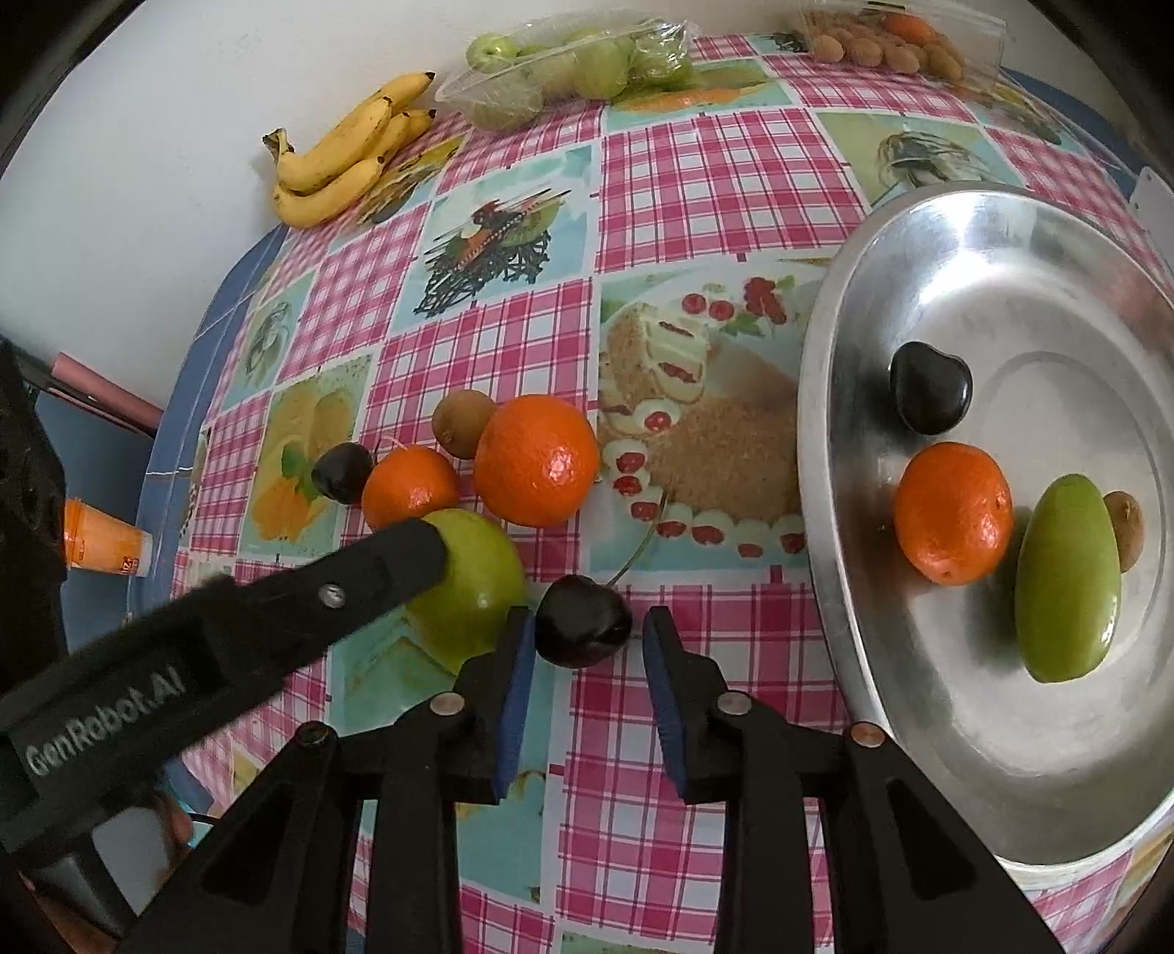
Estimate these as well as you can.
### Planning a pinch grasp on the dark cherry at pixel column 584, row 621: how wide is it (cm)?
2.6 cm

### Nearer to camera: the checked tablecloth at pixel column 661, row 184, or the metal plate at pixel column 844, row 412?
the metal plate

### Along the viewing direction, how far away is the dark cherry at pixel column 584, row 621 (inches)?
4.7 in

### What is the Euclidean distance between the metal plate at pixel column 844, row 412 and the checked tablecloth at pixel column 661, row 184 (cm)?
15.2 cm

